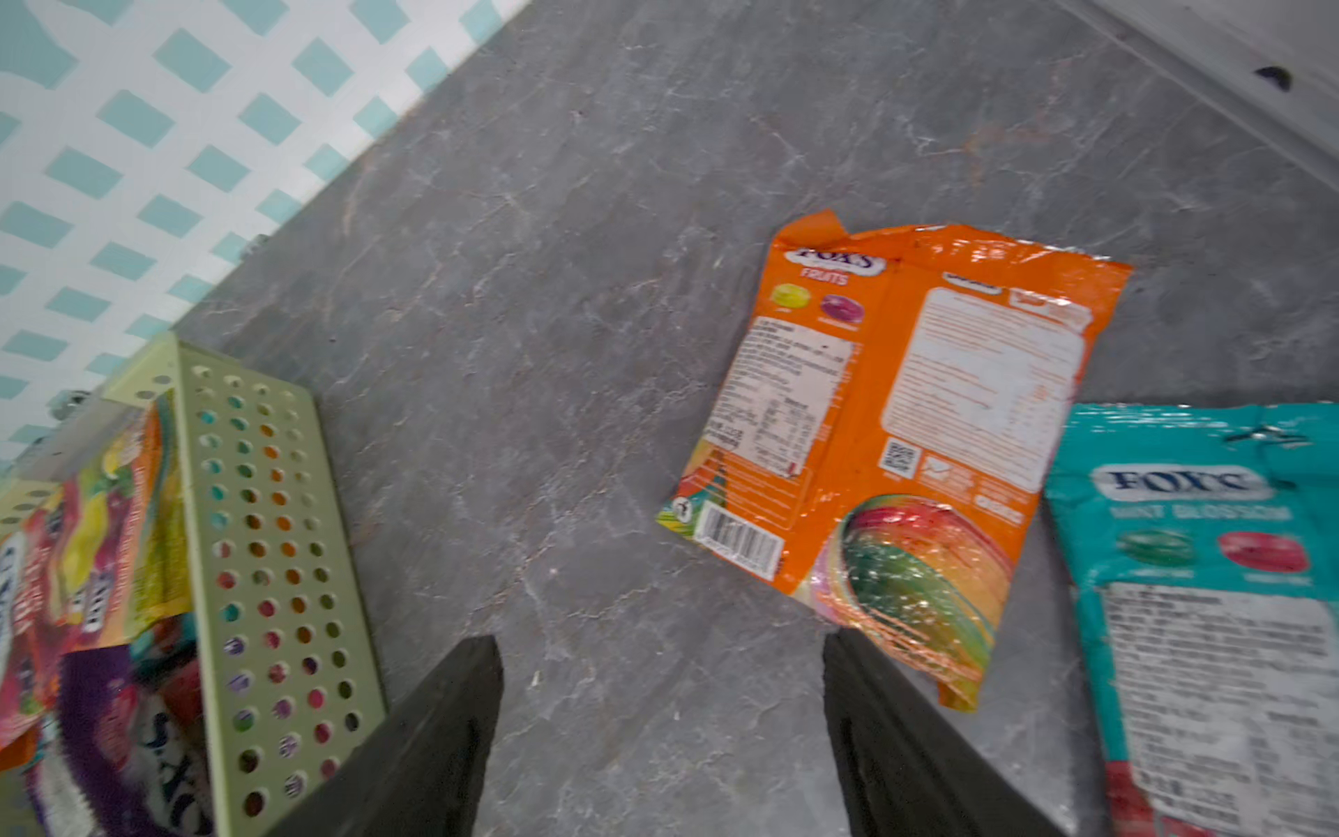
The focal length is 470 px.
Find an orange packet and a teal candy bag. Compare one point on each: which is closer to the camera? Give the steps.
Orange packet: at (862, 478), depth ≈ 18.5 cm
Teal candy bag: at (1192, 498), depth ≈ 15.7 cm
Comparison: 15.7 < 18.5
Answer: teal candy bag
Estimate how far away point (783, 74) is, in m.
0.27
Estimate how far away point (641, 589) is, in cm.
22.7
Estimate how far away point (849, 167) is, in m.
0.25
